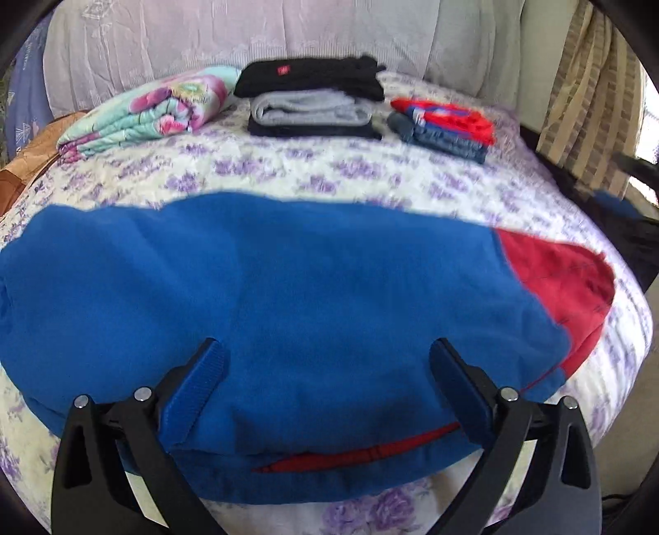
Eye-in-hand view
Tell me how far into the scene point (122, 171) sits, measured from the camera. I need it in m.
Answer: 0.26 m
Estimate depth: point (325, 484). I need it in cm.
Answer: 8 cm
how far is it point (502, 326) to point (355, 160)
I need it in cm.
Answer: 30 cm
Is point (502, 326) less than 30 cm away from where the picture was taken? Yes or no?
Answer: yes
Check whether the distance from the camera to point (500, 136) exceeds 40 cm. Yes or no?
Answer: yes
